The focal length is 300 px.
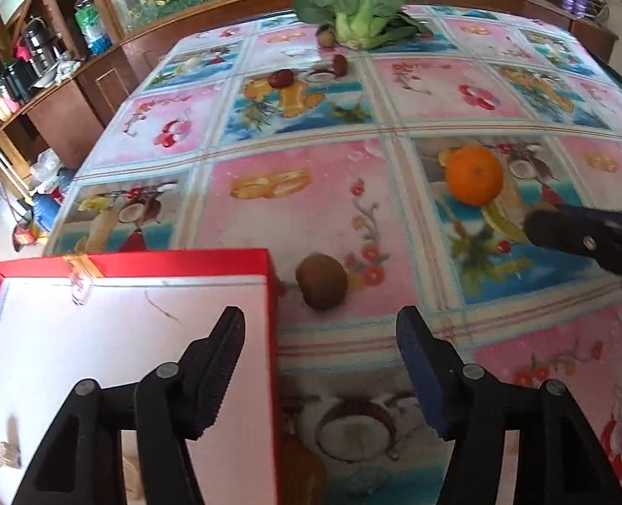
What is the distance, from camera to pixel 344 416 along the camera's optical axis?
0.117 metres

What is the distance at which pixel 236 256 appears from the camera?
14.1 cm

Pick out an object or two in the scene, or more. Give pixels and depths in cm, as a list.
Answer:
- red box [126, 259]: 14.2 cm

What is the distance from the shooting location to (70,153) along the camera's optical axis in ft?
3.656

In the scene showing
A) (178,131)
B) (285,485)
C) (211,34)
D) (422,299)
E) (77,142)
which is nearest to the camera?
(285,485)

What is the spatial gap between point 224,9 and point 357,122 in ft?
3.527

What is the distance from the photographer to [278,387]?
126 millimetres

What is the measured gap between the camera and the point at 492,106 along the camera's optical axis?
0.210 metres

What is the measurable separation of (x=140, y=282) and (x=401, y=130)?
20.6 centimetres

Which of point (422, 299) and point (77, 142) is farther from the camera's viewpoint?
point (77, 142)

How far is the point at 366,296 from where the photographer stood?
14.5 centimetres

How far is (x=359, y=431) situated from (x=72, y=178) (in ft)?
5.220

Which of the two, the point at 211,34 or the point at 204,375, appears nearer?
the point at 204,375

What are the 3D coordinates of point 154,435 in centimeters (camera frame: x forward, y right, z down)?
(5.2, -3.6, 4.2)

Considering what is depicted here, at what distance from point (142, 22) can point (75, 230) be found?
4.091ft

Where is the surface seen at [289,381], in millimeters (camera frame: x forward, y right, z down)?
(128, -10, 59)

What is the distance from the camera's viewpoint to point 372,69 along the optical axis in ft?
0.864

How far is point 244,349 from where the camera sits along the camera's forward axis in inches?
5.25
